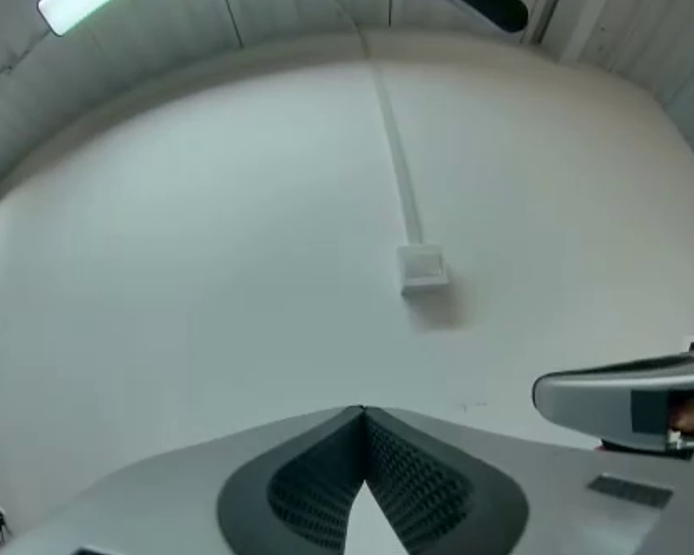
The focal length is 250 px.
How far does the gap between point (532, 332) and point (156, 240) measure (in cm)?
90.5

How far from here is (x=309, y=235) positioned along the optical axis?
54.0 centimetres

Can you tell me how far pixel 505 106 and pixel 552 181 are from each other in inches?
13.11

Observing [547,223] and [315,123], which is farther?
[315,123]

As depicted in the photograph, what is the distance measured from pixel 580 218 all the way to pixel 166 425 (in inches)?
43.53

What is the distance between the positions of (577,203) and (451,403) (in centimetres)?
63.2

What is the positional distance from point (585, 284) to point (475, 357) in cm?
35.1

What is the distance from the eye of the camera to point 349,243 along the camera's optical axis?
1.727 ft

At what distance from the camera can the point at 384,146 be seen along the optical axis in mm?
614

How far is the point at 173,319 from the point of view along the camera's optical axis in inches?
19.76

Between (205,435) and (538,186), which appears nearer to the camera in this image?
(205,435)

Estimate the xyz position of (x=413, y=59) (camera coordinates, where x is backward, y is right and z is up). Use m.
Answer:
(-0.780, 0.239, 0.841)

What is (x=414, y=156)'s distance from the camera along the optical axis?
1.959ft

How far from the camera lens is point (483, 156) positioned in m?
0.589

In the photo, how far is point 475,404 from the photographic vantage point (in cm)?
40.1

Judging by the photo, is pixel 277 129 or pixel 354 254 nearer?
pixel 354 254

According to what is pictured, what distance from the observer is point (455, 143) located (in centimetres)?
60.8

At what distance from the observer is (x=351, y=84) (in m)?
0.727

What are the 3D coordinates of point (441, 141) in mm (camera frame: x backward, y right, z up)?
(-612, 251, 371)

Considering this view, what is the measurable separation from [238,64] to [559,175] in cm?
126.4

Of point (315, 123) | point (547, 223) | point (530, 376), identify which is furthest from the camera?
point (315, 123)

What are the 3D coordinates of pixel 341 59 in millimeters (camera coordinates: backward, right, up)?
(-799, -35, 832)

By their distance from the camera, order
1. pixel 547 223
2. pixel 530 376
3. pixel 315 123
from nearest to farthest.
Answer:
1. pixel 530 376
2. pixel 547 223
3. pixel 315 123
